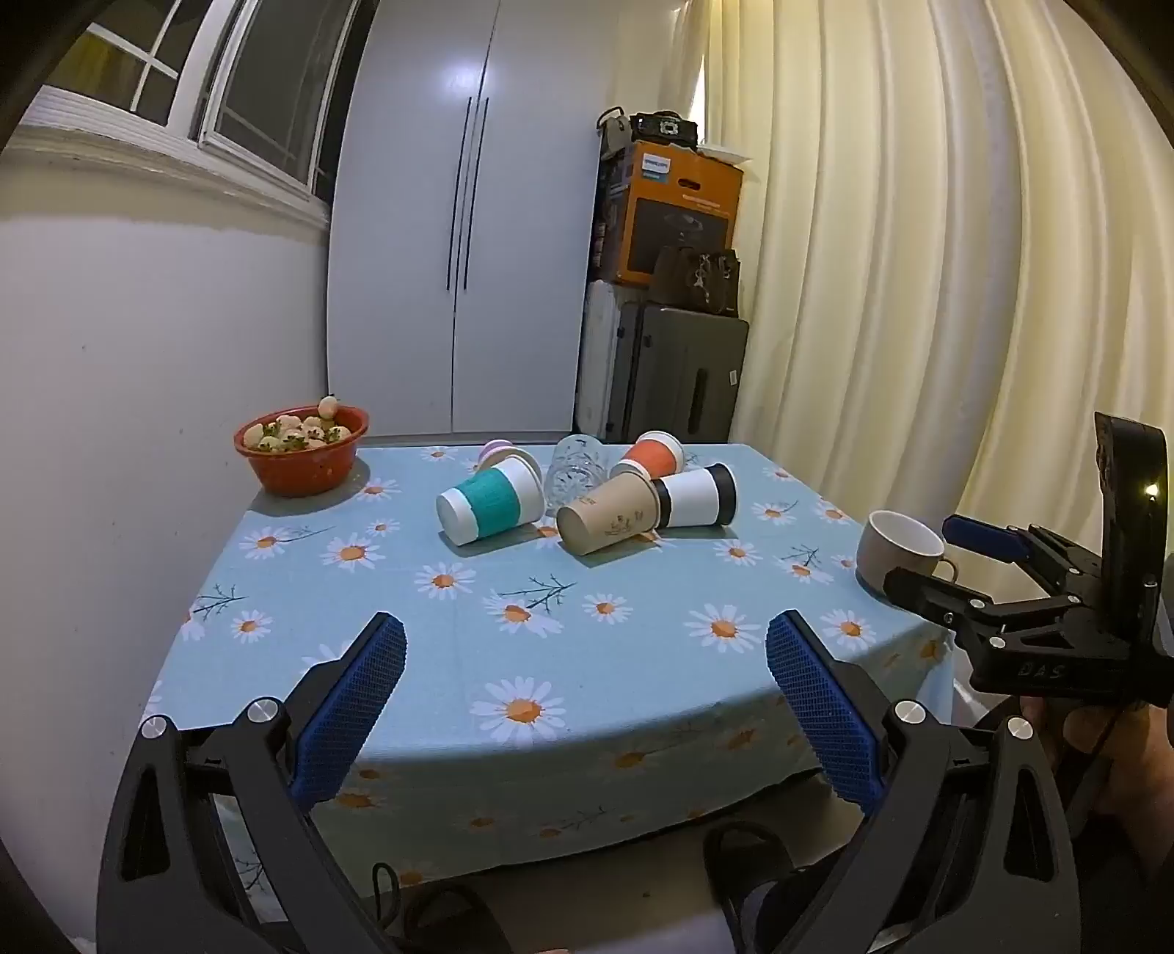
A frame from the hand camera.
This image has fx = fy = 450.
Q1. Which 3D move takes the white mug at pixel (894,544) to the tan cup at pixel (621,508), stated as camera left/right, up/down and forward/back distances? Roughly is fine.
A1. left 28 centimeters; up 4 centimeters; forward 6 centimeters

Q2. Can you confirm whether the tan cup at pixel (621,508) is wider than 4.1 centimeters? Reply YES or NO.
A2. YES

